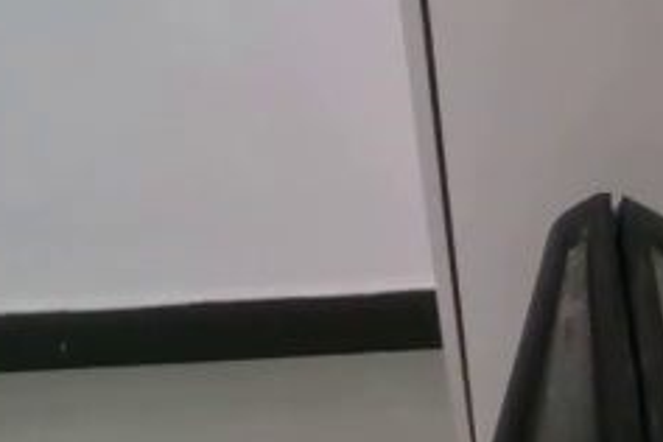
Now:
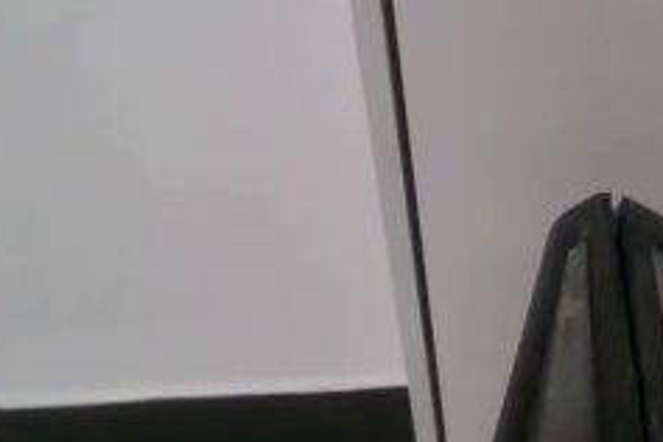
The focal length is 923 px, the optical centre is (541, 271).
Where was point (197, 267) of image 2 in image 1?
[243, 178]
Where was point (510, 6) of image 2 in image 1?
out of view
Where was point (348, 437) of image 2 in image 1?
[374, 339]
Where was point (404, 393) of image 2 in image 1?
[421, 295]
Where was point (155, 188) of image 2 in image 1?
[209, 107]
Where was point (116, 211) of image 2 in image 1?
[175, 127]
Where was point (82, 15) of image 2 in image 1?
out of view
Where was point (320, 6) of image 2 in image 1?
out of view
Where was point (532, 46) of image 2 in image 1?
out of view
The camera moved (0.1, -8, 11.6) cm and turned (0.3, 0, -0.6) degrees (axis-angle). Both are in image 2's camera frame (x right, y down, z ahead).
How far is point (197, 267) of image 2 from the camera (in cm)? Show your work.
Match in image 1: (243, 178)
Lens distortion: small
With the camera's turn undone = (243, 178) rotated by (-0.3, 0, 0.6) degrees = (244, 180)
Shift in y = 180 - 267 = -87 px
Pixels from centre = 180 - 271 = -91 px
Depth = (focal length · move down - pixels from centre · move ahead) / shift = (923 · (-8) - (-91) · 11.6) / (-87) = (-7384 - (-1055.6)) / (-87) = -6328.4 / (-87) = 72.7 cm
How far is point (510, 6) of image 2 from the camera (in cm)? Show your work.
Match in image 1: out of view, so can't triangulate
Depth ≈ 29.4 cm
